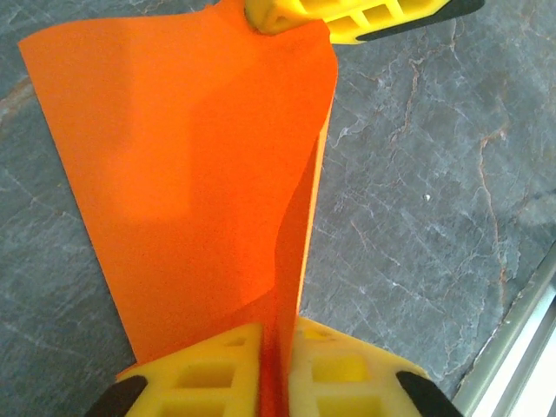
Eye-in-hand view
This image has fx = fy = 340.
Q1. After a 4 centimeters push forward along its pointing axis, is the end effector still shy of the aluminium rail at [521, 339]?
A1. Yes

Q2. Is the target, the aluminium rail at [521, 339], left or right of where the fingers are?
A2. Right

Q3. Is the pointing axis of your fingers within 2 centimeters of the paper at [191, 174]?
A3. No

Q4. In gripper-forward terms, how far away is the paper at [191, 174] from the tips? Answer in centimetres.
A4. ~3 centimeters

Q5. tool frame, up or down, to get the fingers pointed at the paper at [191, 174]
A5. Up

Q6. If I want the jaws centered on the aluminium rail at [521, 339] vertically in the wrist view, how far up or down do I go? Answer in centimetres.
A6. 7 centimeters down

